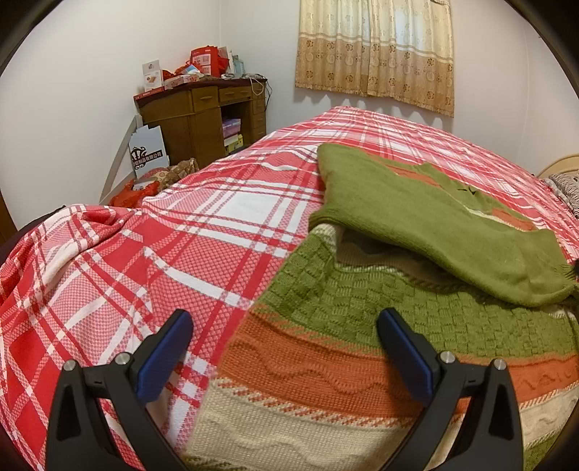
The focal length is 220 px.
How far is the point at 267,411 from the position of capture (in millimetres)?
71

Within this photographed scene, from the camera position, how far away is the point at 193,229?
0.152m

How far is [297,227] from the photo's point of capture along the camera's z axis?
0.150 meters

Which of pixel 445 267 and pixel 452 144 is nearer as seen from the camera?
pixel 445 267

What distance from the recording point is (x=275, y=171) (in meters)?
0.218

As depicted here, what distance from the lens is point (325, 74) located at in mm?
1454

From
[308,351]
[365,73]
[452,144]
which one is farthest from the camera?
[365,73]

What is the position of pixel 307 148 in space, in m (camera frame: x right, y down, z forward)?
(0.035, -0.139, 0.289)

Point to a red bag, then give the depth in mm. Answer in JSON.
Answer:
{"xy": [130, 194], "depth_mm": 1107}

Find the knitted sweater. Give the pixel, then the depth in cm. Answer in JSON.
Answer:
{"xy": [362, 326], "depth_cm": 9.7}

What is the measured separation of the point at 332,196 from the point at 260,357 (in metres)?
0.107

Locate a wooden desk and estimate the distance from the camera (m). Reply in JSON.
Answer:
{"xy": [203, 112], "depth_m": 1.160}

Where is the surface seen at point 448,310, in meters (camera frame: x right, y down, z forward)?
(0.097, 0.037, 0.099)

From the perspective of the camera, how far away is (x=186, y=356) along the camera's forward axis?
0.089m

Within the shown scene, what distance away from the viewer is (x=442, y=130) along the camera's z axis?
34.02 inches

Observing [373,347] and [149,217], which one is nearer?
[373,347]

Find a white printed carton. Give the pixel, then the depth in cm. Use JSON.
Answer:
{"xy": [148, 152], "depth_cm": 123.8}

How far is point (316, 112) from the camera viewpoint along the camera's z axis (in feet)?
5.800

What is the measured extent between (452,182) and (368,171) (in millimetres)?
190

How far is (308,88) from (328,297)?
2.134 meters

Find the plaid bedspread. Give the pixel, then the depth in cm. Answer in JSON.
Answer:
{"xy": [145, 254], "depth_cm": 13.1}

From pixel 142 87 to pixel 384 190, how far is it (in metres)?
1.782
